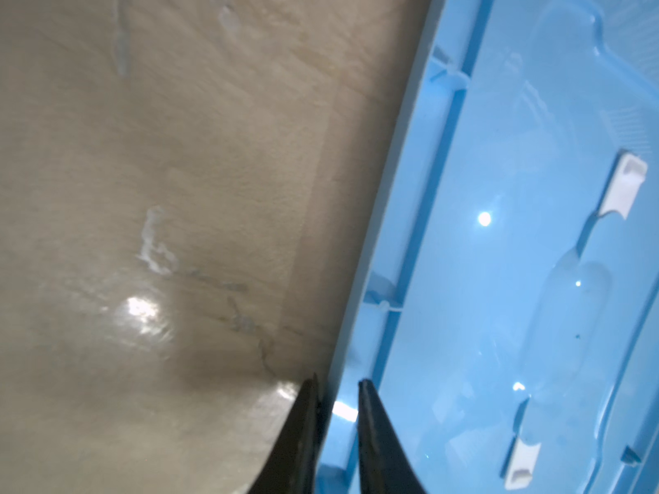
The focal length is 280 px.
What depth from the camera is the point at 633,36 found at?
9.8 cm

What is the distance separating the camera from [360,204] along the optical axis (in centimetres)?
9.4

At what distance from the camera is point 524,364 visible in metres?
0.120

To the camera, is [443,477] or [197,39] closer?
[197,39]

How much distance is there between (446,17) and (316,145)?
0.181 feet

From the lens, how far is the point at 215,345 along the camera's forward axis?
0.295 feet

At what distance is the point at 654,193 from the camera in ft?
0.389

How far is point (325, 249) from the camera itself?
0.093 metres

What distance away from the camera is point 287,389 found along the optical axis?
100 millimetres

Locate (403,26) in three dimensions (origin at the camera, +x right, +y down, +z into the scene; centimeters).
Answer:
(2.4, -6.6, 8.5)

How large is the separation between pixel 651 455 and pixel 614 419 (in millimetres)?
37

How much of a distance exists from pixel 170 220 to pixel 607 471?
246mm

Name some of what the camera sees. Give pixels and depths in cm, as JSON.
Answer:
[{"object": "lid", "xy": [515, 257], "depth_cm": 10.6}]

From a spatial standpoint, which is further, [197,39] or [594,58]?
[594,58]

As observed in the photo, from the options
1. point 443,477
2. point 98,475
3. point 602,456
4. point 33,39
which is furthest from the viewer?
point 602,456

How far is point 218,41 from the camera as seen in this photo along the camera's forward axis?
74 millimetres

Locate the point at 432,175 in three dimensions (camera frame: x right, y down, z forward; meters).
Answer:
(0.035, -0.023, 0.091)

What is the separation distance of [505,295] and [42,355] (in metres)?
0.152
